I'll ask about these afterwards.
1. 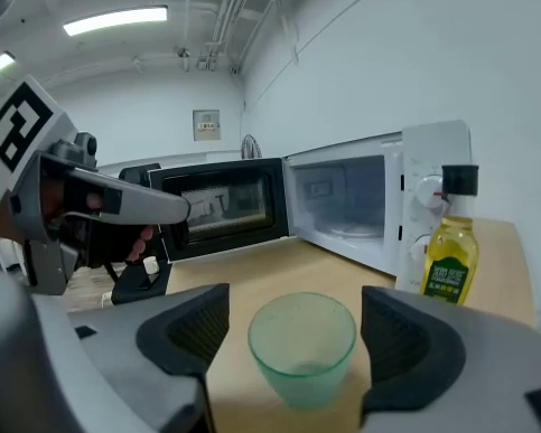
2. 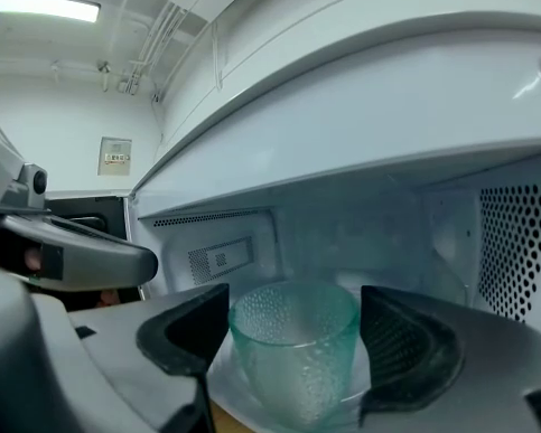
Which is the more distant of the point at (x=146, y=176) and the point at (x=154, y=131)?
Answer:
point at (x=154, y=131)
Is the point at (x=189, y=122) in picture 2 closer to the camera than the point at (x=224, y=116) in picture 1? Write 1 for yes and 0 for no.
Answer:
1
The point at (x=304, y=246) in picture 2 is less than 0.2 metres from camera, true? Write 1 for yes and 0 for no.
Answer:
0
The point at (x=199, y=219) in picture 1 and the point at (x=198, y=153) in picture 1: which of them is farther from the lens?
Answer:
point at (x=198, y=153) in picture 1
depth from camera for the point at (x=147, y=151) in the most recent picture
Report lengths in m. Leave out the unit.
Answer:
2.24
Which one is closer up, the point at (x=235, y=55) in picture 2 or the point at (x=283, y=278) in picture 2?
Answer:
point at (x=283, y=278) in picture 2
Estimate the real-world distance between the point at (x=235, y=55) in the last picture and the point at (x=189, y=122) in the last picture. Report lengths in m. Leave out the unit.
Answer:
0.87
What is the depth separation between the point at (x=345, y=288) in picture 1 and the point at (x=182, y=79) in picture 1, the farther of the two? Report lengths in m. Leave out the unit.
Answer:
2.02
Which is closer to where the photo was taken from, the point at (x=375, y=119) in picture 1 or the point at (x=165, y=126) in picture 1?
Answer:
point at (x=375, y=119) in picture 1
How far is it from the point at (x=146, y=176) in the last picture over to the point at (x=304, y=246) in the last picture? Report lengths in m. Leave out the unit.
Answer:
0.29
